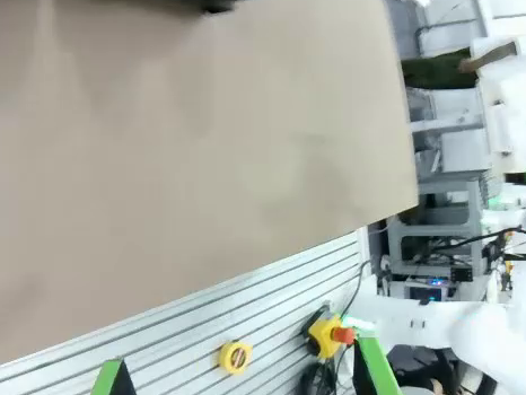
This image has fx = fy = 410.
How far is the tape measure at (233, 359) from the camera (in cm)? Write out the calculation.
Real size ~ 5.7 cm
Endpoints: (229, 372), (239, 342)
Size in the image = sqrt((239 - 229)**2 + (372 - 342)**2) = 32 px
Depth = focal length * real size / size in the image = 410 * 5.7 / 32 = 73.0 cm
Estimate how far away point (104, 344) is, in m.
0.566
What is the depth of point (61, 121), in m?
0.378
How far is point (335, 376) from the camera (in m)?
0.940
